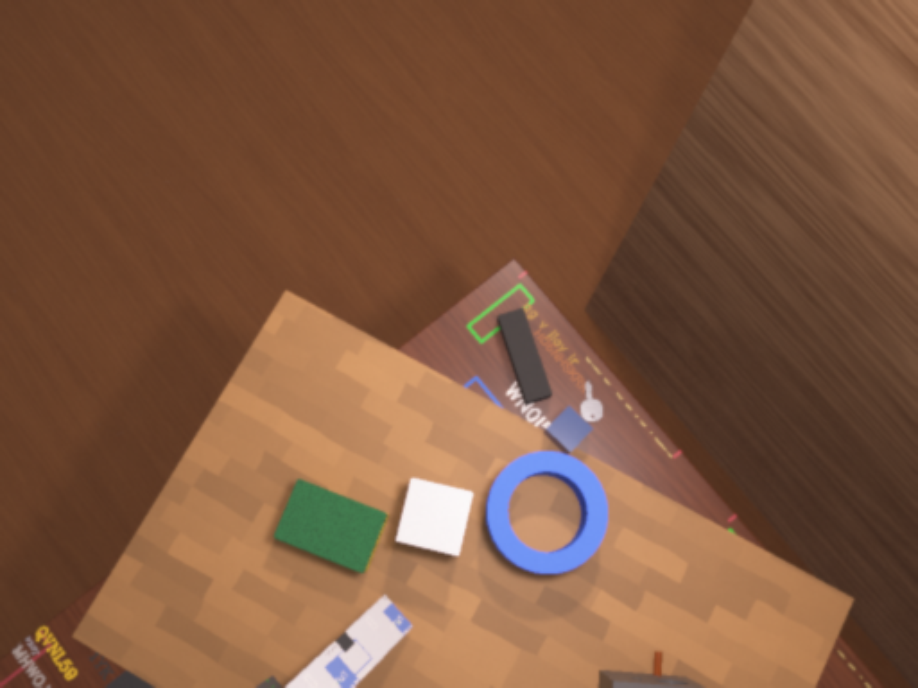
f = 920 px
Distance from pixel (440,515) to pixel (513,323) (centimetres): 21 cm
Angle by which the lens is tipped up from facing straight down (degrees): 13°
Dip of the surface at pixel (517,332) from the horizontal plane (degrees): 1°
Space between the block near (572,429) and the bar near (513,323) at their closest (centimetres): 2 cm
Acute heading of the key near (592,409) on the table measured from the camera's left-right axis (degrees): 84°
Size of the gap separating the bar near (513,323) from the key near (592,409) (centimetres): 3 cm
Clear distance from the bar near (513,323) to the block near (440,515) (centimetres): 11 cm
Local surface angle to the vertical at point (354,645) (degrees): 41°
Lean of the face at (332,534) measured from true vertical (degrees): 90°
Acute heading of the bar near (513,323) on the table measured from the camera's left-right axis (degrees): 73°
